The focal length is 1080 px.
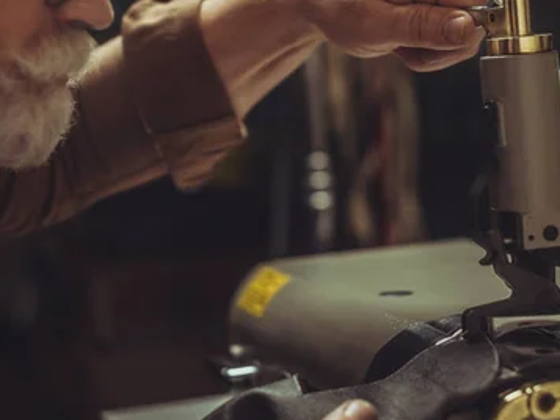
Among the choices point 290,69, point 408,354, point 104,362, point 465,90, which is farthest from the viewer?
point 104,362

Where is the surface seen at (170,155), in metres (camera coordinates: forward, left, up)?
(1.04, 0.11, 0.05)

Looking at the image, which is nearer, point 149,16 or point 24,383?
point 149,16

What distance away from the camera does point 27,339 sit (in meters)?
1.31

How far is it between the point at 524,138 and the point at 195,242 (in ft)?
2.59

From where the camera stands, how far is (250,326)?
107cm

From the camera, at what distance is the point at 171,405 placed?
109 centimetres

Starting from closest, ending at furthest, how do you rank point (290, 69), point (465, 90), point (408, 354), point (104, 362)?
1. point (408, 354)
2. point (465, 90)
3. point (290, 69)
4. point (104, 362)

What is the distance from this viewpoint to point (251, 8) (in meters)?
0.99

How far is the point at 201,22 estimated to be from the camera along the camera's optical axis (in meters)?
1.00

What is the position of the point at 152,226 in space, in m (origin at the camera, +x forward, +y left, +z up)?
(1.45, 0.17, -0.02)

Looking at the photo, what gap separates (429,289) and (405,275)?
116mm

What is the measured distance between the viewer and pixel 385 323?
2.71 feet

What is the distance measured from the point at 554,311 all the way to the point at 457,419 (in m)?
0.13

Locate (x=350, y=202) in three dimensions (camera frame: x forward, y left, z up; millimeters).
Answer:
(1456, -95, 10)

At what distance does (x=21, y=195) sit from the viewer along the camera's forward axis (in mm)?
970

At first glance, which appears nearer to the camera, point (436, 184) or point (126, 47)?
point (126, 47)

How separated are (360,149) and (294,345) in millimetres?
537

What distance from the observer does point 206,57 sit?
1.00 meters

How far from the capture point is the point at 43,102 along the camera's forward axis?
0.77 metres

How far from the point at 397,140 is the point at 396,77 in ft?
0.33

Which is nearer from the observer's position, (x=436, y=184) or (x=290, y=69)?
(x=290, y=69)

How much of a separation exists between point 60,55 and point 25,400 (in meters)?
0.62
